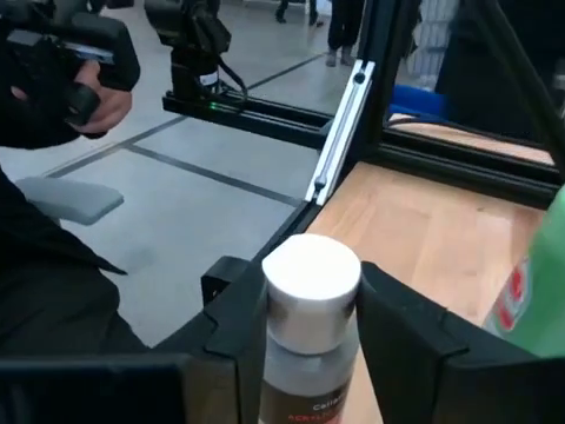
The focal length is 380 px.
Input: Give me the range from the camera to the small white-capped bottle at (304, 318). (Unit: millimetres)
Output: 99 mm
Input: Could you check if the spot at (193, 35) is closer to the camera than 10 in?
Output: No
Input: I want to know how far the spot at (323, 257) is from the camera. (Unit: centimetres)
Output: 10.8 cm
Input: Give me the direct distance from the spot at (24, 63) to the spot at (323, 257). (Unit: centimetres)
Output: 31.1 cm
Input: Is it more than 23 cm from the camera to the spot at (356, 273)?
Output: No
